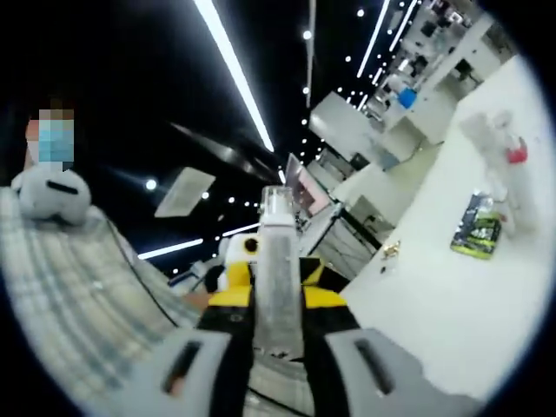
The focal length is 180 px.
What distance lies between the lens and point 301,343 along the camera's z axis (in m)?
0.079

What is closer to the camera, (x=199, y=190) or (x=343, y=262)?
(x=343, y=262)

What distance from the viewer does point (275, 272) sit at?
4.04 inches

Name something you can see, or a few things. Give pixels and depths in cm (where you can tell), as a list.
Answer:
- desk [452,295]
- bottle [278,261]: 10.7 cm

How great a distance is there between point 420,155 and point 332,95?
2.883 m

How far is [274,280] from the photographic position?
10.0 centimetres

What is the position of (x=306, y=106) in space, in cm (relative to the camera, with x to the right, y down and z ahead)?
(71.5, -260.3, 414.2)

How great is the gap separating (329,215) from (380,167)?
4046mm

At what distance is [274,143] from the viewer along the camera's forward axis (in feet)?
15.017

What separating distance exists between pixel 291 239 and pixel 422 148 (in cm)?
369.0

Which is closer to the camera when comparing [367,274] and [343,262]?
[367,274]

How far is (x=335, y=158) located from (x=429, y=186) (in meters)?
4.969

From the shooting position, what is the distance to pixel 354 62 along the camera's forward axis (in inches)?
142.45

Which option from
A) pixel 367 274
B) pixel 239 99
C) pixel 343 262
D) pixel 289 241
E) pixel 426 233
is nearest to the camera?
pixel 289 241

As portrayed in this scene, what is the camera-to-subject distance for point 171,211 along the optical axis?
2.600m

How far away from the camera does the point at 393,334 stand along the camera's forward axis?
20.7 cm

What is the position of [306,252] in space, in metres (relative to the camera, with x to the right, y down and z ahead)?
(0.089, 0.144, 0.564)

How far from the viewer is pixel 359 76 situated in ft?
13.587
